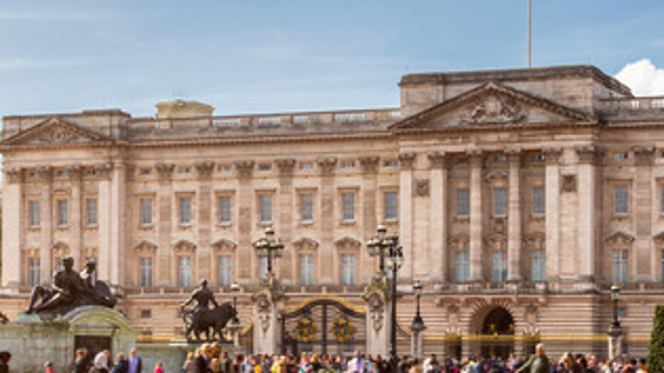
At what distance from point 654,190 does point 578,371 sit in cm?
4852

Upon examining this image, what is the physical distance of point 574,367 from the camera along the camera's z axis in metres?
31.5

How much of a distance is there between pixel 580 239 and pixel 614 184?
12.2 feet

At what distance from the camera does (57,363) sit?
3595 centimetres

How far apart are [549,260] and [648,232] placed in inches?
214

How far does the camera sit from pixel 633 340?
236 ft

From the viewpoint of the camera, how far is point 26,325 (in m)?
35.7

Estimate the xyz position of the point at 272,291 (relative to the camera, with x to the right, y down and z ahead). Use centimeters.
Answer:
(-228, 408, 5799)

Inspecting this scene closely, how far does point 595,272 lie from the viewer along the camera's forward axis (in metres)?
77.5

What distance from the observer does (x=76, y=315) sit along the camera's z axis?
36.2m

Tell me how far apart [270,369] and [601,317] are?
3094 centimetres

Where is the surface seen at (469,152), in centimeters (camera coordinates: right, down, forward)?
(728, -178, 7955)

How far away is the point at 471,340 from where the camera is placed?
75.1 metres

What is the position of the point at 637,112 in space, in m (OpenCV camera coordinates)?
(16.00, -3.86, 78.21)

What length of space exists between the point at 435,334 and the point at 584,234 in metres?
9.44

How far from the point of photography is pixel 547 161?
78.3 meters

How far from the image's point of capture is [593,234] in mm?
77456
